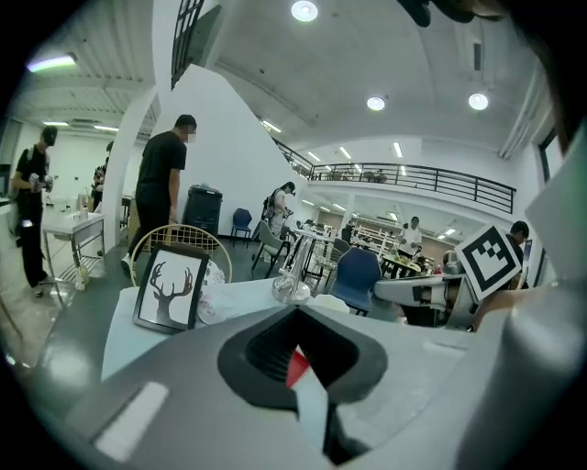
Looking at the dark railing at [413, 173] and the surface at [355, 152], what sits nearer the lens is the dark railing at [413, 173].
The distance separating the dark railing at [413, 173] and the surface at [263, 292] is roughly 5.36 m.
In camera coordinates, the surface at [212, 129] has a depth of 2.12 m.
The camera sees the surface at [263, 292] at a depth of 0.48 m.
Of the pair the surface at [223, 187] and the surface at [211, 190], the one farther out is the surface at [223, 187].
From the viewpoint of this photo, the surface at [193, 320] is 0.23 m away.
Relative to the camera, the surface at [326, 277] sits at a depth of 2.47 m.
